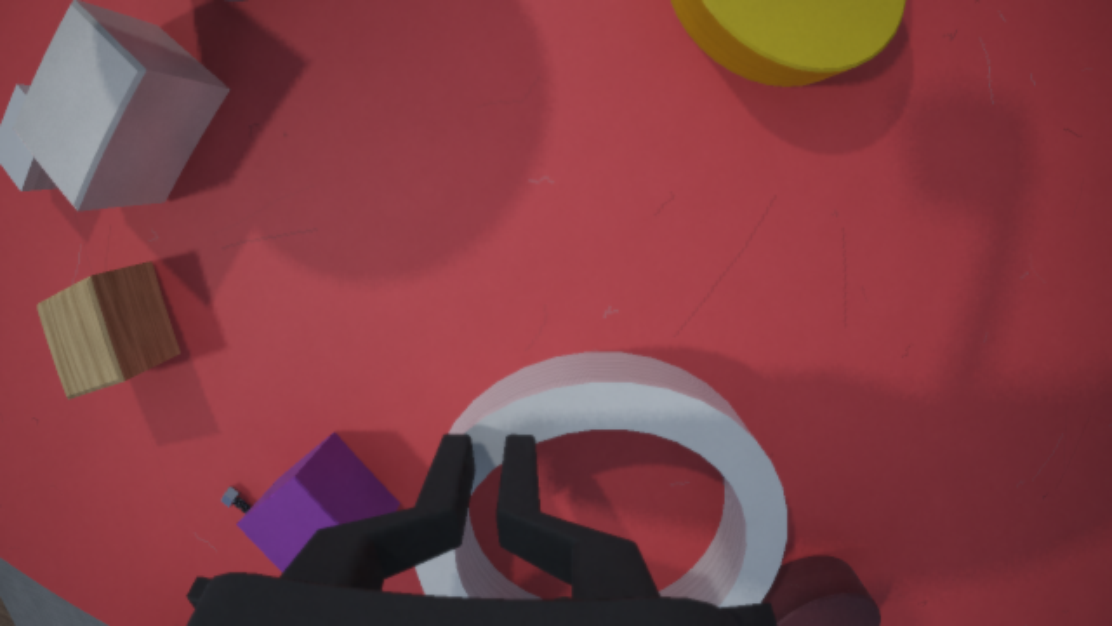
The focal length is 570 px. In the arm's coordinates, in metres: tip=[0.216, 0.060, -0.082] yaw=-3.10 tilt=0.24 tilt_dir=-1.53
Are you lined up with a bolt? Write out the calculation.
Bolt: at (235, 499)
Spot straight below the gripper: (491, 448)
Gap right in the image ≈ -0.090 m
Gap up in the image ≈ -0.033 m
Image right, in the arm's axes = (cos(yaw), sin(yaw)) = (cos(-3.10), sin(-3.10)) = (-0.999, -0.042)
Image up, in the arm's axes = (-sin(yaw), cos(yaw)) = (0.042, -0.999)
Move = gap right * image right + gap up * image up = -0.090 * (-0.999, -0.042) + (-0.033) * (0.042, -0.999) = (0.089, 0.037) m
New position = tip + move = (0.216, 0.060) + (0.089, 0.037) = (0.305, 0.097) m
Length of the move = sqrt(0.089^2 + 0.037^2) = 0.096 m
Lined up (within 0.02 m)? 0.096 >= 0.02, so no
